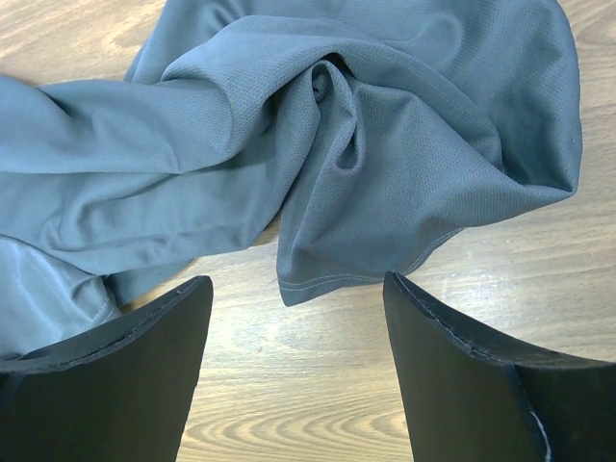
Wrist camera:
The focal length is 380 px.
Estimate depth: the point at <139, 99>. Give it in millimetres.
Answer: 199
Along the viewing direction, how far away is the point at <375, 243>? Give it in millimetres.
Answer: 194
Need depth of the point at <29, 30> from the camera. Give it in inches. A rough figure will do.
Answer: 10
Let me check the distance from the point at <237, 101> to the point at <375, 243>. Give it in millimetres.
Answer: 95
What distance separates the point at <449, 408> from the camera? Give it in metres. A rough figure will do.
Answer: 0.08
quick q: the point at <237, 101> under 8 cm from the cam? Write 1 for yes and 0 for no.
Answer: 0
